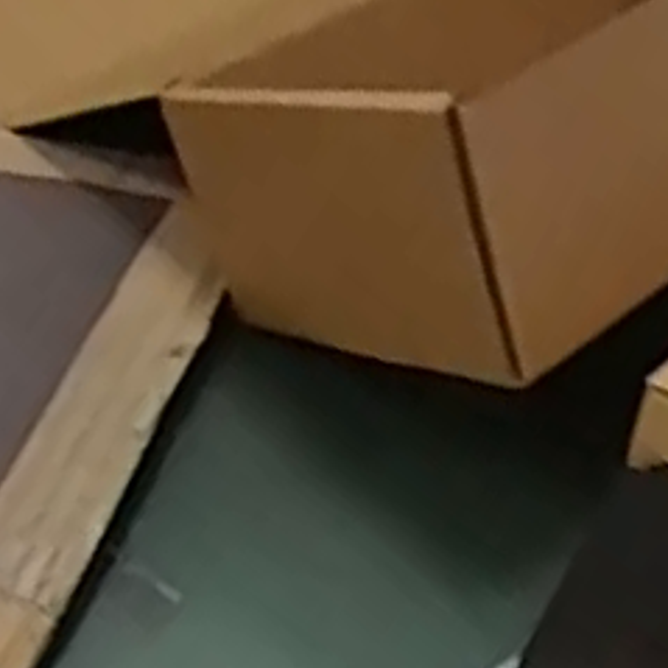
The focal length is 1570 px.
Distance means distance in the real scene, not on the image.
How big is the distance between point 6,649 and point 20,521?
0.032 m

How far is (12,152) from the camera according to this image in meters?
0.435

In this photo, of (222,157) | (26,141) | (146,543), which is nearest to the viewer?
(146,543)

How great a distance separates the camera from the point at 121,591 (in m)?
0.337

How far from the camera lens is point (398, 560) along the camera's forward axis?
346 mm

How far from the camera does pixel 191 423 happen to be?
1.209 feet

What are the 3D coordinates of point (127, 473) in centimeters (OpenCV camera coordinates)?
(-4.6, 3.1, 35.4)

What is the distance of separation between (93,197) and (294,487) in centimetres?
10.7

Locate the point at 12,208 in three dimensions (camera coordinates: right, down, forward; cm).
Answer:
(-8.3, -3.3, 41.2)

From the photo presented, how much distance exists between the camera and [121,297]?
38.6 cm

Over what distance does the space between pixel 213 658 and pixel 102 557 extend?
34mm

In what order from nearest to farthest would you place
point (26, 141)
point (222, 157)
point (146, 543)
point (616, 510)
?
point (616, 510)
point (146, 543)
point (222, 157)
point (26, 141)

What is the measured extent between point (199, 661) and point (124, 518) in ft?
0.127

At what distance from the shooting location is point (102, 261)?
39.6 centimetres

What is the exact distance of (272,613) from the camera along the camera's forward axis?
335mm

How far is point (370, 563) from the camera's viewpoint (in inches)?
13.57

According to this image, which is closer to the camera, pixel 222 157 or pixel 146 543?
pixel 146 543

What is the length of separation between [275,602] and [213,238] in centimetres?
9.8

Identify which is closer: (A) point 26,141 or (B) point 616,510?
(B) point 616,510

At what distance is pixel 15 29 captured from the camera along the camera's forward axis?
0.475 m

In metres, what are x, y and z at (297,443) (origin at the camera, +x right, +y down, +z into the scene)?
(-0.008, 0.026, 0.369)
